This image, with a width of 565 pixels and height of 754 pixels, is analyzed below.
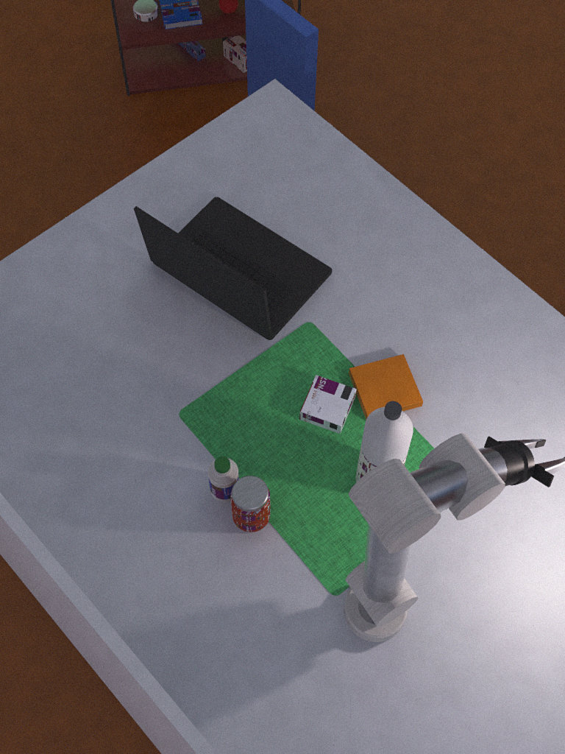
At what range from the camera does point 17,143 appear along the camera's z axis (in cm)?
359.2

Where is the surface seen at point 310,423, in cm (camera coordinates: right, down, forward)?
(5.7, 9.5, 212.5)

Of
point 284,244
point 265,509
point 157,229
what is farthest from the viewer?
point 284,244

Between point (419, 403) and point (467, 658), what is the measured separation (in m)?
0.522

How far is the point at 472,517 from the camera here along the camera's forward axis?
203.3 cm

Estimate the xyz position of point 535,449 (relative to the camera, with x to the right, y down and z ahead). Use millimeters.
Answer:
(517, 148, 2104)

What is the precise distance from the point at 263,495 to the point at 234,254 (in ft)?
2.095

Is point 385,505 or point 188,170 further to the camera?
point 188,170

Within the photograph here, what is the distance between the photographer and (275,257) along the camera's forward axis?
2.315 m

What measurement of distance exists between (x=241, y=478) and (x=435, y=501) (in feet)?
1.877

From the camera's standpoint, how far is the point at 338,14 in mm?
3909

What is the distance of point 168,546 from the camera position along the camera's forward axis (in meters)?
1.999

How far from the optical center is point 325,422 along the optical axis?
2095 mm

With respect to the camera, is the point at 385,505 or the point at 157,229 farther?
the point at 157,229

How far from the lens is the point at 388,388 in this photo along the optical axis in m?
2.141

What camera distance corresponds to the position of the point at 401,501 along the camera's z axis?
1.388 meters

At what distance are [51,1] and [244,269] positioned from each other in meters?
2.177
